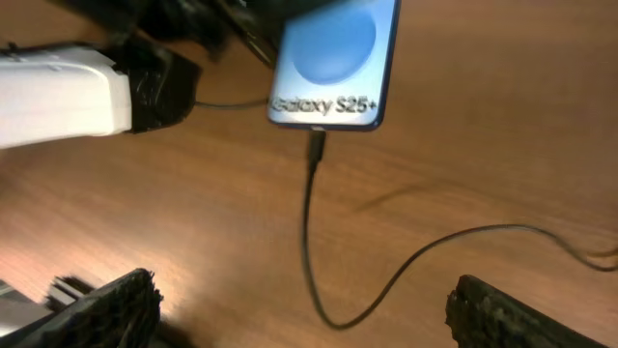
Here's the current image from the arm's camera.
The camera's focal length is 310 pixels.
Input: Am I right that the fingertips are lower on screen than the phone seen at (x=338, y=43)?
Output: yes
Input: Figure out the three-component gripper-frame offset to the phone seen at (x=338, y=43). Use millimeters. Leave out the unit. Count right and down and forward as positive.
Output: 19, -64, 141
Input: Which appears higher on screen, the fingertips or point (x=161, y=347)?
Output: the fingertips
